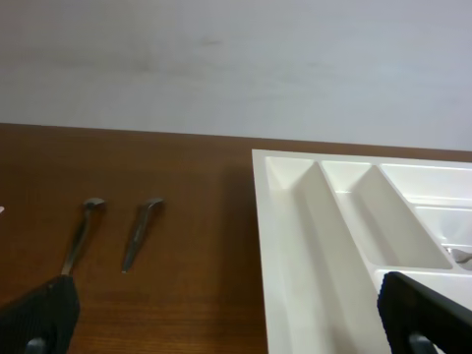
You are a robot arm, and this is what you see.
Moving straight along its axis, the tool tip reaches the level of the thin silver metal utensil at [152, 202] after 29.1cm.
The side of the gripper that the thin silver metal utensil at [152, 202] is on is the left.
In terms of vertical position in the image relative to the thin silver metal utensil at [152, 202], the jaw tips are further down.
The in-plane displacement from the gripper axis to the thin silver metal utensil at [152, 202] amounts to 10.3cm to the left and 14.1cm down.
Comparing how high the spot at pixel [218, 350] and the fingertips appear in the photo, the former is lower.
